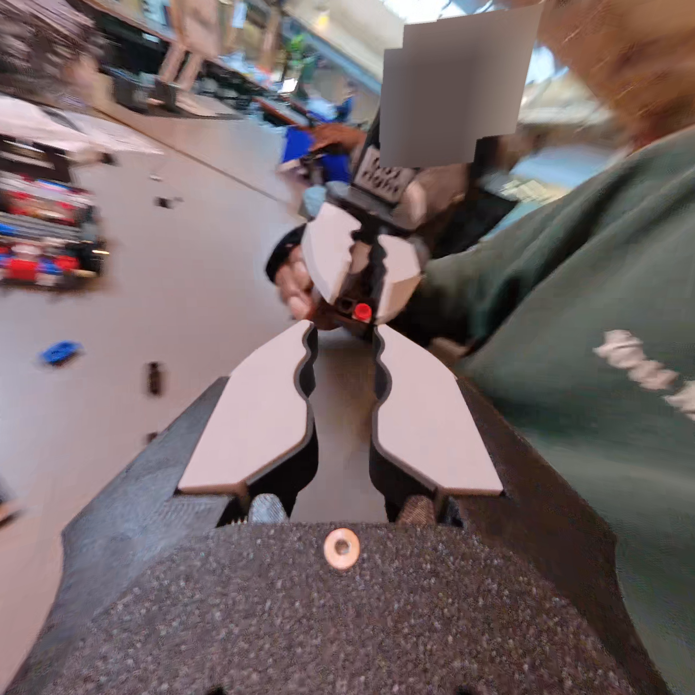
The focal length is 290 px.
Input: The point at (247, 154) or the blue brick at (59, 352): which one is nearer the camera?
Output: The blue brick at (59, 352)
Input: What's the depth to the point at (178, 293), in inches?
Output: About 10.3 in
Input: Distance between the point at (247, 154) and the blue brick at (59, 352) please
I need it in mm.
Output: About 845 mm
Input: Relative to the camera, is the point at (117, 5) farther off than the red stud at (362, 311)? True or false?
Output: True
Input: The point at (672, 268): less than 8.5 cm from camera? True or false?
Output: False
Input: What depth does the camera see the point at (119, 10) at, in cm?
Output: About 223.8 cm
